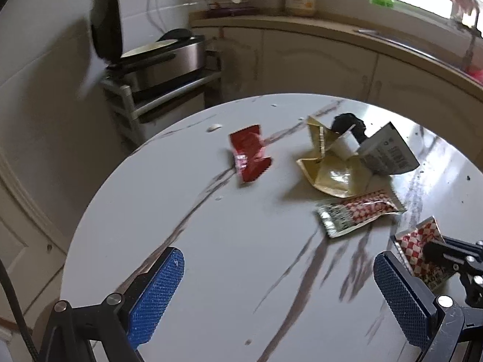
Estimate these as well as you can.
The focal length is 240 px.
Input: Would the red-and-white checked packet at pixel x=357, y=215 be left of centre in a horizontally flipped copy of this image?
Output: Yes
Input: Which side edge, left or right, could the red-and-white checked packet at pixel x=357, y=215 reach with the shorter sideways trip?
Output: Right
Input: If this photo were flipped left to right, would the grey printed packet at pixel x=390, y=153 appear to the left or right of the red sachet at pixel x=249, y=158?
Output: Left
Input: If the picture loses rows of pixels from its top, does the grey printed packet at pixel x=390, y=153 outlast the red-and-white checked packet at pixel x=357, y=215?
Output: No
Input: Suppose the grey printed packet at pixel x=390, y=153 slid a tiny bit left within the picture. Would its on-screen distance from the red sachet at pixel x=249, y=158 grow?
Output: No
